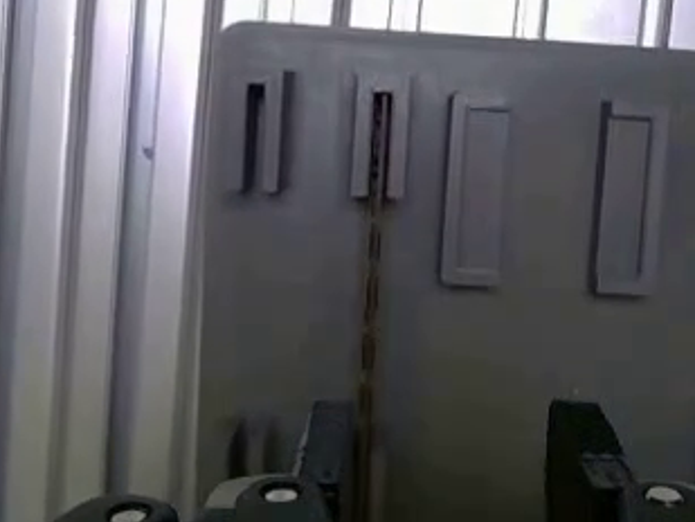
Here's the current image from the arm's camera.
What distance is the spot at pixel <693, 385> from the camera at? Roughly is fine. around 280 millimetres
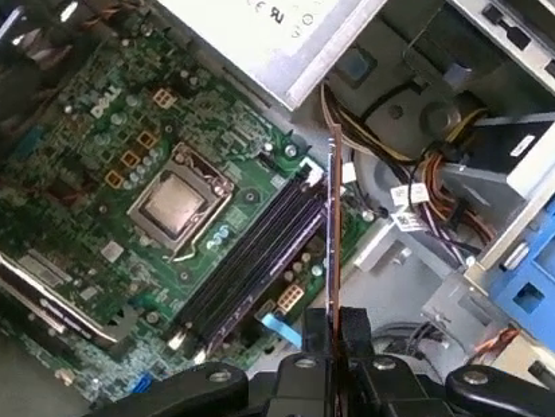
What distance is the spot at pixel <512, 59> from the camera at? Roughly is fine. around 239 millimetres
